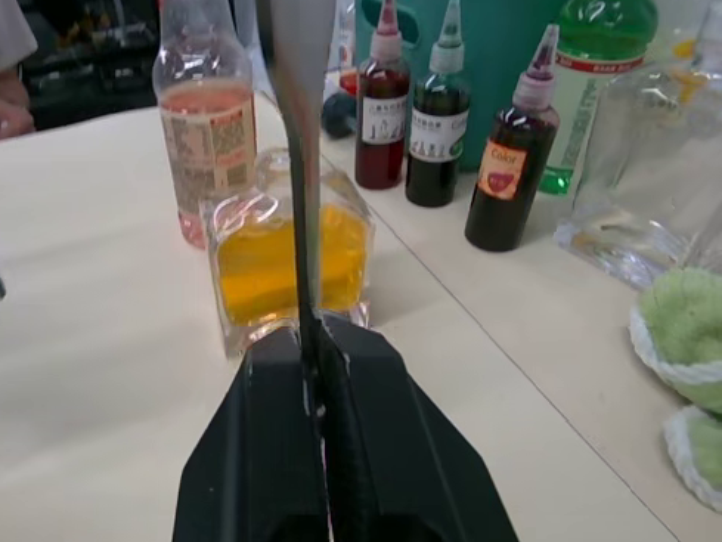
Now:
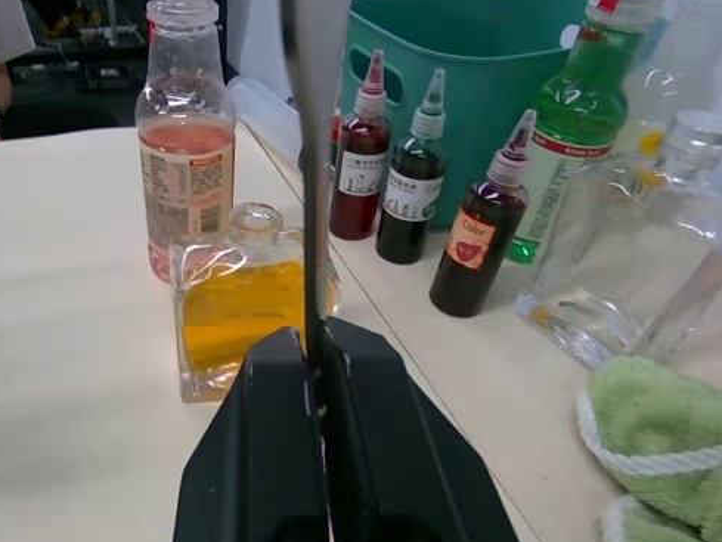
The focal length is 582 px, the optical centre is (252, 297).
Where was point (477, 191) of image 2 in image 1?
[504, 118]
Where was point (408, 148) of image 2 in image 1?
[429, 86]
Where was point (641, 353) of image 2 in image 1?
[693, 265]
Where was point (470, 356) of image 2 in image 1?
[512, 289]
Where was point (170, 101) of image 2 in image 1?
[186, 62]
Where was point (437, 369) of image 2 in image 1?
[480, 304]
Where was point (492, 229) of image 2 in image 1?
[523, 154]
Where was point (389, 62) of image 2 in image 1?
[400, 3]
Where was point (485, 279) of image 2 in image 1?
[520, 212]
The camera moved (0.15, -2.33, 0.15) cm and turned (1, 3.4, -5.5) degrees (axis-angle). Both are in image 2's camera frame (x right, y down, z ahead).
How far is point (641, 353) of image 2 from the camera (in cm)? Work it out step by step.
In image 1: (693, 265)
Lens distortion: too large to triangulate
Depth ~ 36.3 cm
